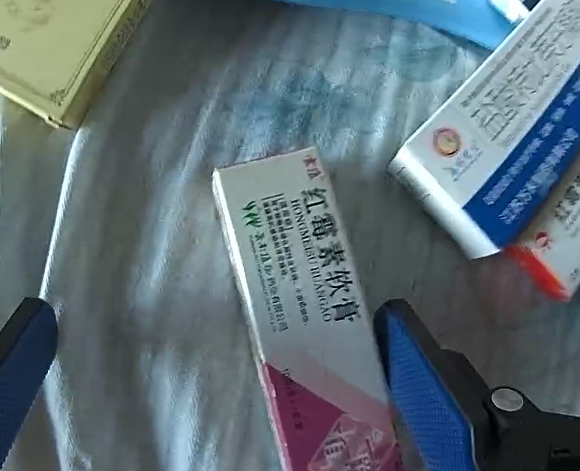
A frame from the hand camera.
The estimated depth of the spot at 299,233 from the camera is 11.3 cm.
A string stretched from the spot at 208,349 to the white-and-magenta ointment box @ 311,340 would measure 2.8 cm.
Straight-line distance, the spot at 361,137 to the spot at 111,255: 8.0 cm.
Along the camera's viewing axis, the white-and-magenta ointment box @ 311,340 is 10.9 cm out.
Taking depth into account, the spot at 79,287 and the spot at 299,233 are 6.1 cm apart.
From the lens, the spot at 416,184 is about 12.2 cm away.
